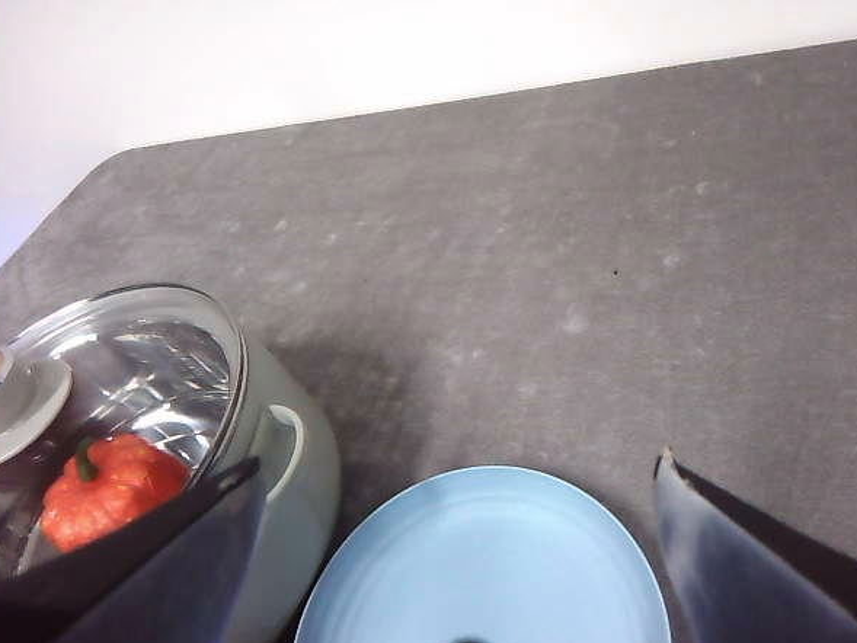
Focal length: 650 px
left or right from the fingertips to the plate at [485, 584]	right
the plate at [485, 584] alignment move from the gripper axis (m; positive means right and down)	[0.015, 0.187]
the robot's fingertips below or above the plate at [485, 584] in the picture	above
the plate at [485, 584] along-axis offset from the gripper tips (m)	0.183
